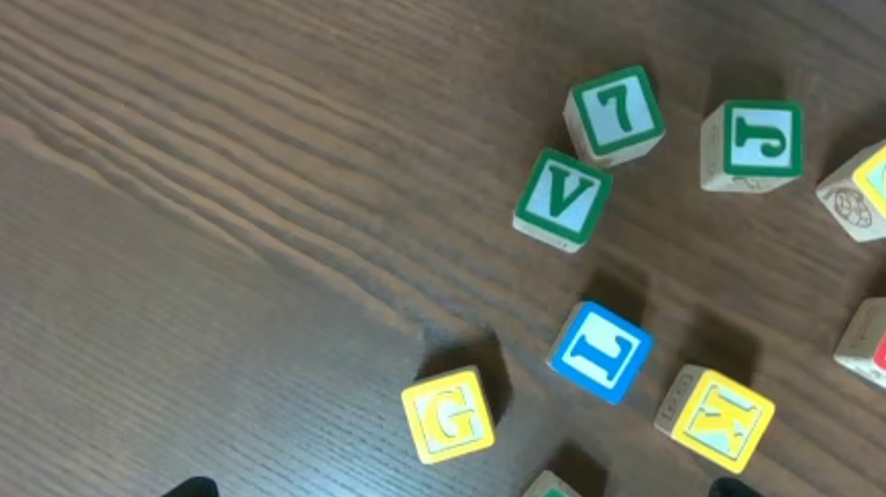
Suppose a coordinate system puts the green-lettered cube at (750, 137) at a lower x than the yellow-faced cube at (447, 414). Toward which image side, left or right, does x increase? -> Left.
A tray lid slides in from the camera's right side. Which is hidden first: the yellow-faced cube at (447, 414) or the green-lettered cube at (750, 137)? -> The green-lettered cube.
